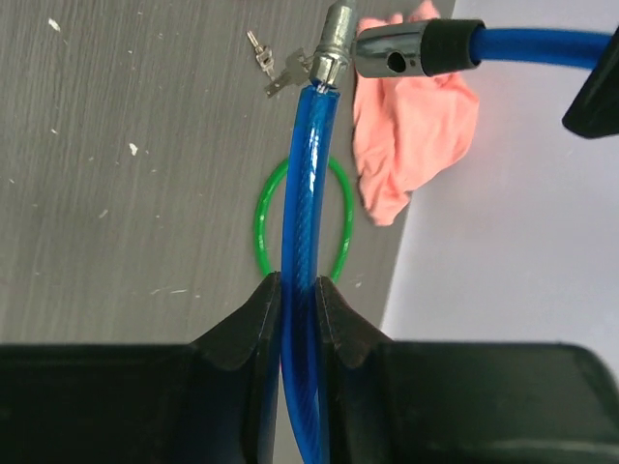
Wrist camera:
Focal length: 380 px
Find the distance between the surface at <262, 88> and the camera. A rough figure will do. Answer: Estimated at 43 cm.
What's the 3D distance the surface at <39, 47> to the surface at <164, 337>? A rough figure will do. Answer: About 28 cm, straight-line.
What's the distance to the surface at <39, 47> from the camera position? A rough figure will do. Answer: Maybe 29 cm.
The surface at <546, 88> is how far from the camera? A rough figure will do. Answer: The camera is 60 cm from the surface at <546, 88>.
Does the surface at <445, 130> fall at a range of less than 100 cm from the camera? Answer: Yes
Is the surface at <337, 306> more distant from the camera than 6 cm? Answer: Yes
